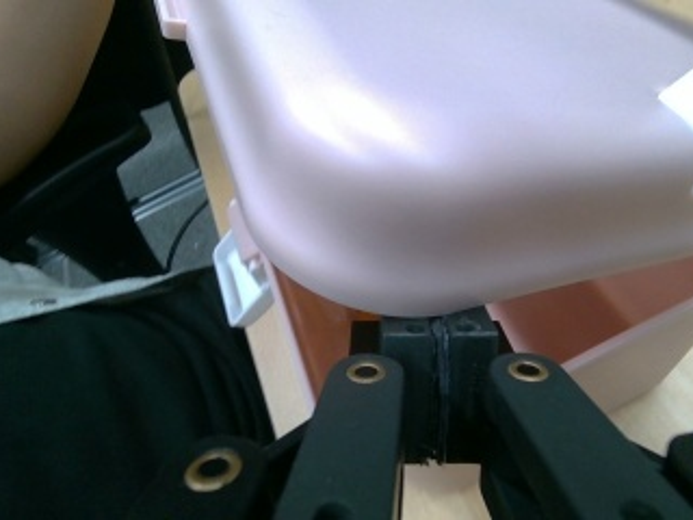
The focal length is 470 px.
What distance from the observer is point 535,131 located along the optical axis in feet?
0.243

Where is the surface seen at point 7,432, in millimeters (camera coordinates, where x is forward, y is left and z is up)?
(266, 182, -93)

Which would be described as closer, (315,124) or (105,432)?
(315,124)

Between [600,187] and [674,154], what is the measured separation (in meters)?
0.016

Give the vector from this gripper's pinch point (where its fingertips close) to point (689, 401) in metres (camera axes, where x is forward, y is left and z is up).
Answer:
(0.107, -0.152, -0.064)

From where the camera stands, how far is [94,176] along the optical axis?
0.434 metres

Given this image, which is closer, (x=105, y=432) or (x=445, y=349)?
(x=445, y=349)

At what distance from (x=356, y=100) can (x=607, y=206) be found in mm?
46

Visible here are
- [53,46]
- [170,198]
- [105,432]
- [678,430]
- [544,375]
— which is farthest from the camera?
[170,198]

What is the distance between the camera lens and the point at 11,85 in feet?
1.225

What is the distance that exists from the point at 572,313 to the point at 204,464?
0.805 ft

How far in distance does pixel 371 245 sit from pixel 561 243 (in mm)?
34

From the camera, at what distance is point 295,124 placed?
0.075 m

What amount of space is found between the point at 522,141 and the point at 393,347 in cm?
3.9

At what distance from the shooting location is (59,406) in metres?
0.286

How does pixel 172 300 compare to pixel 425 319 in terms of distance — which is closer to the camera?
pixel 425 319

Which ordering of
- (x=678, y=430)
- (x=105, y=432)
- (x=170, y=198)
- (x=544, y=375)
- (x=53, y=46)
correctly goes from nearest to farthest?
(x=544, y=375)
(x=678, y=430)
(x=105, y=432)
(x=53, y=46)
(x=170, y=198)

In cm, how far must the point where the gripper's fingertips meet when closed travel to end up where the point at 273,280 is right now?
7.6

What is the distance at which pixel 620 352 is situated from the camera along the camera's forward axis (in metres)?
0.135

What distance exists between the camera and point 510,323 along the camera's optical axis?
0.864ft

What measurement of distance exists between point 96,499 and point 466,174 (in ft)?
0.910

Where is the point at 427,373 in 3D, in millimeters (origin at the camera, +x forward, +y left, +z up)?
(79, -14, -19)

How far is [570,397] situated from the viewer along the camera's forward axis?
62mm

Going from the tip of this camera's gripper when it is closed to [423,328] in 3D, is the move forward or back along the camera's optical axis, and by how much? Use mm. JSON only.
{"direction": "back", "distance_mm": 31}

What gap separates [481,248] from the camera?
7.7 centimetres

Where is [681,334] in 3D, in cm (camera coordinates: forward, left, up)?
(15.1, -11.3, -2.5)

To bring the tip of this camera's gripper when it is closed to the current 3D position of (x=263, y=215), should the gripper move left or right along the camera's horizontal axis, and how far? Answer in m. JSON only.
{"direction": "left", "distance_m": 0.031}
